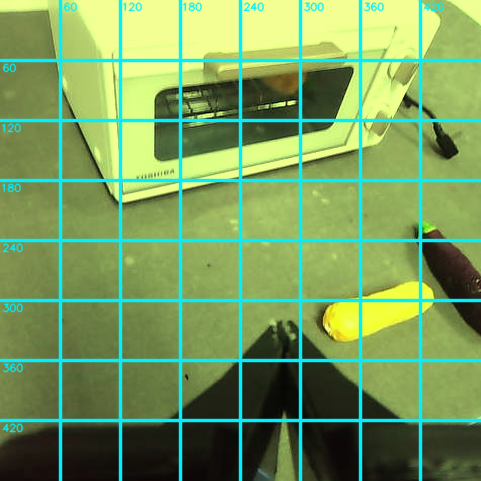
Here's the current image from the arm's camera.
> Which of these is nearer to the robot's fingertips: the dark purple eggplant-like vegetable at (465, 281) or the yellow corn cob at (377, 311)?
The yellow corn cob
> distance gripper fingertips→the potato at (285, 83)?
39.5 cm
